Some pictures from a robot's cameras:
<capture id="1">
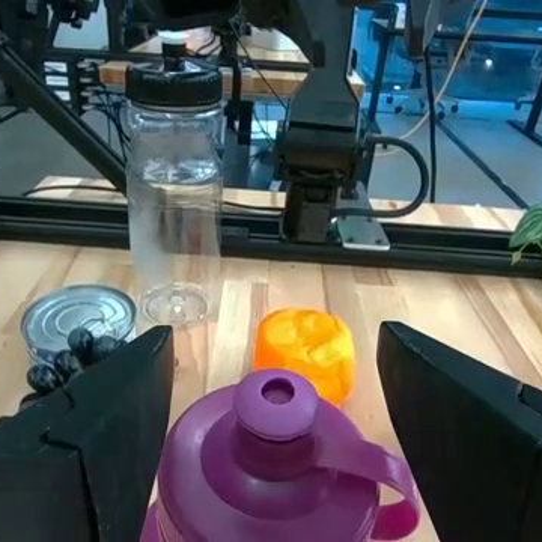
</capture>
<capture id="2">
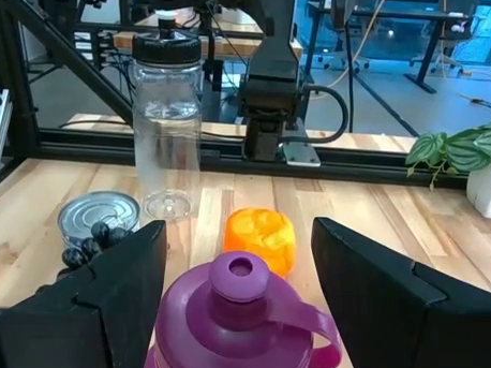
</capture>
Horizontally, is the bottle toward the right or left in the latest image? left
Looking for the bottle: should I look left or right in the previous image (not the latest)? left
